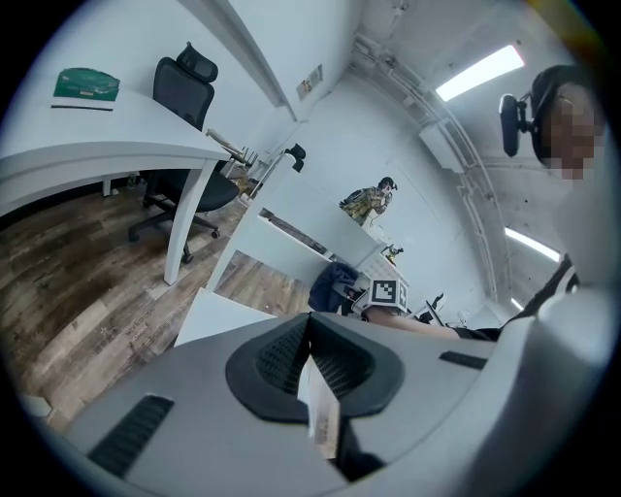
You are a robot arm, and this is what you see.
I want to know how far the cloth at (334, 284) is from the camera. Answer in mm. Leave out the unit.
405
So is the spot at (426, 285) further from the camera than 2000 millimetres, would you say? (yes/no)
yes
Check which of the spot at (278, 236) and the chair seat at (215, 193) is farther from the camera.
chair seat at (215, 193)
